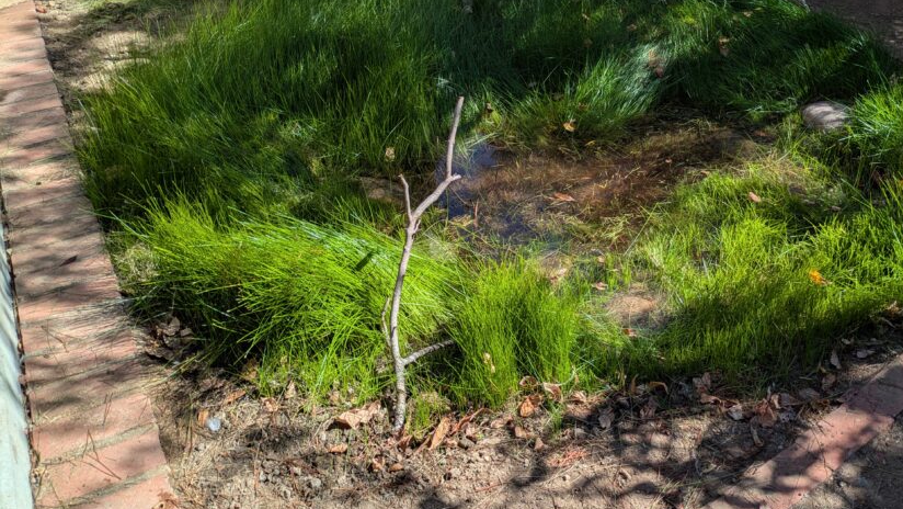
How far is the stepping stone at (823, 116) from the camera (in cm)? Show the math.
Opposite edges: (801, 113), (850, 118)
Actual size: about 16.6 cm
Size in the image = sqrt((850 - 801)^2 + (118 - 113)^2) = 49 px
Focal length: about 810 px
Depth = focal length * actual size / size in the image = 810 * 16.6 / 49 = 274.4 cm
